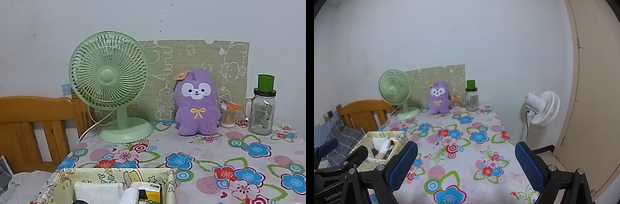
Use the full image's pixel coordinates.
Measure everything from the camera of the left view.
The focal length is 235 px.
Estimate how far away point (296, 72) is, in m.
0.783
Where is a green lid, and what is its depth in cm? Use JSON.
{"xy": [266, 83], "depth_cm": 66.3}
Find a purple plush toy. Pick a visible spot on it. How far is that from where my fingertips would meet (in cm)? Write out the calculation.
Where the fingertips would meet: pixel (186, 196), depth: about 13.1 cm
Purple plush toy: pixel (198, 103), depth: about 70.3 cm
Forward = object depth - fingertip depth = 70.3 - 13.1 = 57.2 cm
Right of the fingertips: about 3.2 cm
Down from the fingertips: about -13.3 cm
Distance = sqrt(forward^2 + right^2 + down^2) = sqrt(57.2^2 + 3.2^2 + (-13.3)^2) = 58.8 cm
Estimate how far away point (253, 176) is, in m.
0.513
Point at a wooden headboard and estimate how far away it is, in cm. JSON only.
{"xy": [15, 128], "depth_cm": 80.3}
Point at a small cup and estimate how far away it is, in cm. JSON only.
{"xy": [229, 115], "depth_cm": 75.8}
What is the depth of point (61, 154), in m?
0.860
